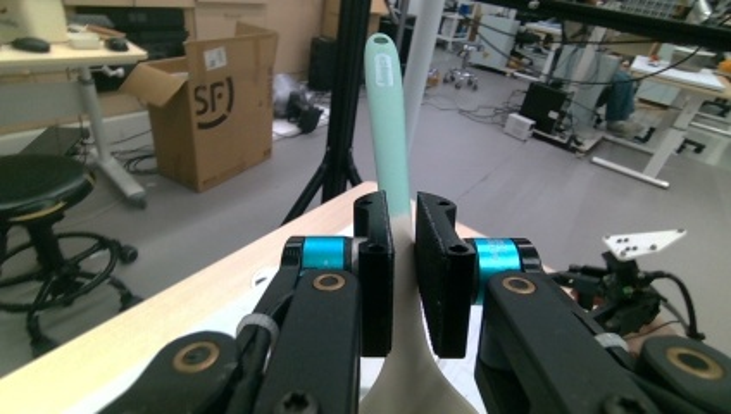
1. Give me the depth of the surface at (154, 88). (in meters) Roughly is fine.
I'd estimate 1.47 meters.
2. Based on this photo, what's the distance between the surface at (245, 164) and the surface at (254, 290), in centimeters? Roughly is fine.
approx 159 centimeters
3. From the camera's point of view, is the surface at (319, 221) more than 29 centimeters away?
yep
